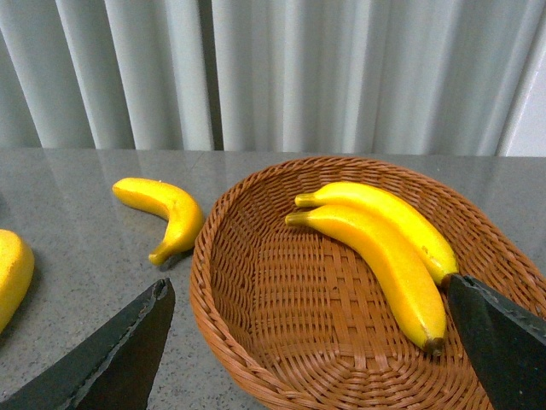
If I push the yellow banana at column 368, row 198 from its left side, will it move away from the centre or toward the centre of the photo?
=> away from the centre
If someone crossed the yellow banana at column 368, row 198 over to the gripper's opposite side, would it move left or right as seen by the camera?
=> left
